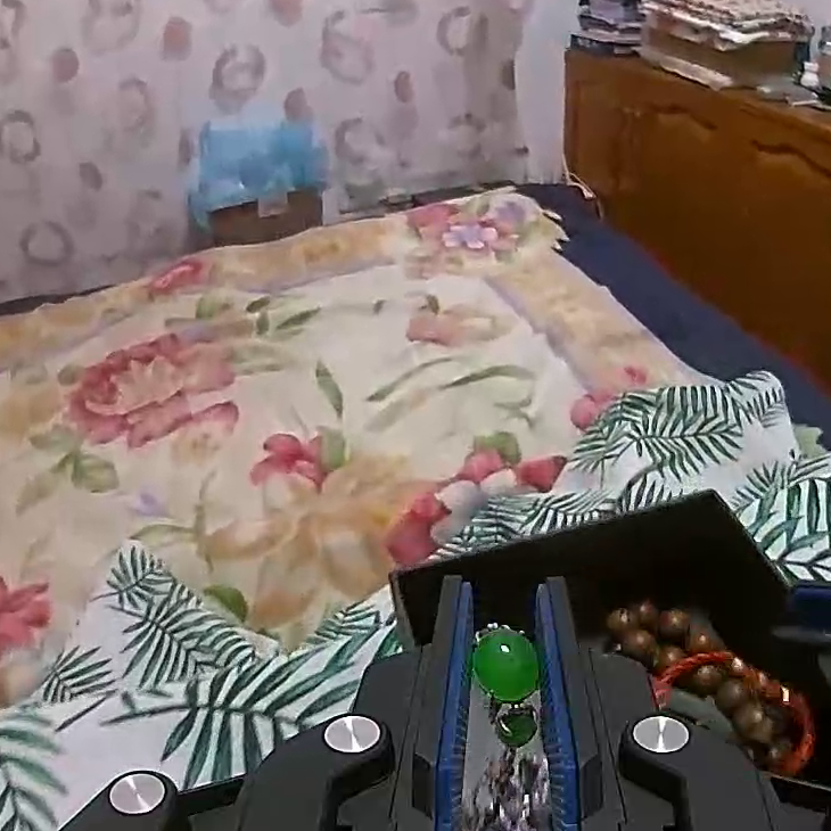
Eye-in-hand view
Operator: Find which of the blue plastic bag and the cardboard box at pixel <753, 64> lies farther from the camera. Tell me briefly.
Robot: Probably the blue plastic bag.
